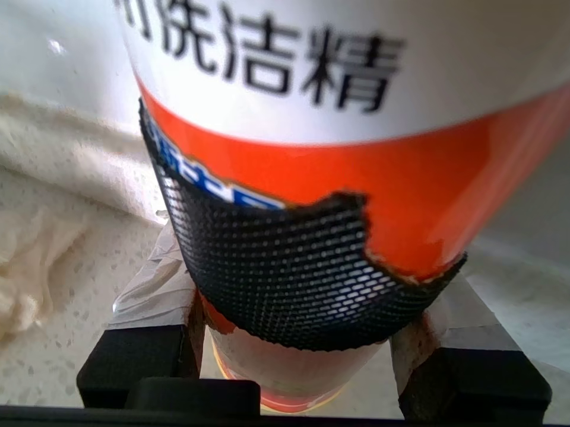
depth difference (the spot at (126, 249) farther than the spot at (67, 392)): 4.5 centimetres
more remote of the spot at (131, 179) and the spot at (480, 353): the spot at (131, 179)
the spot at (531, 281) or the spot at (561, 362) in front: the spot at (531, 281)
